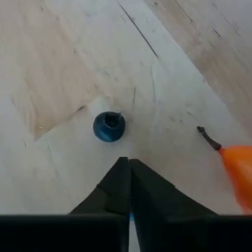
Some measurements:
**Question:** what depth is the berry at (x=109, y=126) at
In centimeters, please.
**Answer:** 11 cm.

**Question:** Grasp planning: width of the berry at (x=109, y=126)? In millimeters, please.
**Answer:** 16 mm.

